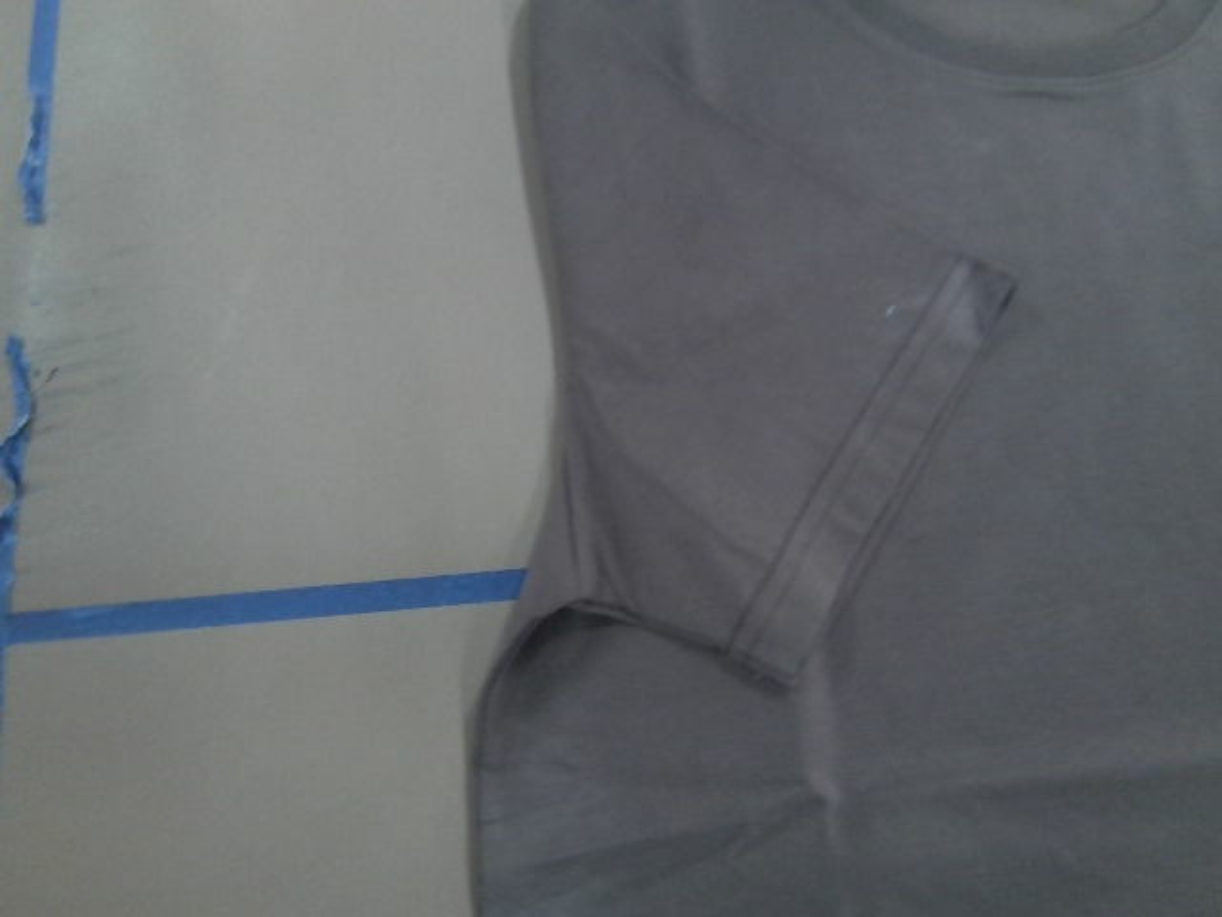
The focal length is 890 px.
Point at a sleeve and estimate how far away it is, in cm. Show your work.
Pixel: (770, 342)
Edges: (524, 607), (773, 146)
Apparent span = sqrt((773 - 524)**2 + (607 - 146)**2) = 524 px
Actual span ~ 19.5 cm
Depth = focal length * actual span / apparent span = 890 * 19.5 / 524 = 33.1 cm
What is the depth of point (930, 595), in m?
0.292
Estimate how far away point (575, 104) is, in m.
0.340
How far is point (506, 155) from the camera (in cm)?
33.3
